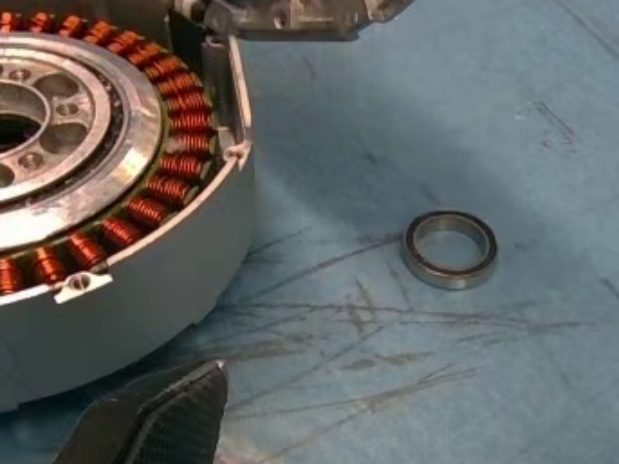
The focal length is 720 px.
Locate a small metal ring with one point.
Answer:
(452,248)

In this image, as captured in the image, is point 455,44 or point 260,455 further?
point 455,44

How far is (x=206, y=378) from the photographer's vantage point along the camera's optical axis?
92 millimetres

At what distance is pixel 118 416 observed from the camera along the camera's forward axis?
7.6cm

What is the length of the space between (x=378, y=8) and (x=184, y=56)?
0.054m

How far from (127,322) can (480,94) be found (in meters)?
0.123

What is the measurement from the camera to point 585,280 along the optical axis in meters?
0.153

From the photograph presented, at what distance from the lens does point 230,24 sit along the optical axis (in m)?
0.146

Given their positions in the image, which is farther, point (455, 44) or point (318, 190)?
point (455, 44)

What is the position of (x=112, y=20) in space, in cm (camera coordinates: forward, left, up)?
(16.7, 4.3, 4.6)

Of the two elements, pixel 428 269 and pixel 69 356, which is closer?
pixel 69 356

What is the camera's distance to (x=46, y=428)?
129mm

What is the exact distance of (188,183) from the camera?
0.439 ft

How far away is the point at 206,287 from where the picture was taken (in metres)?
0.127

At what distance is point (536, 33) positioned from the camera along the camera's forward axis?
21.9 centimetres

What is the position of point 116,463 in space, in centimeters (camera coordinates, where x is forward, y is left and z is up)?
(6.8, 1.8, -2.2)

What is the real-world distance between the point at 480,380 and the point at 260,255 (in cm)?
5.3

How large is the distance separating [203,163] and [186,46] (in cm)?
3.4
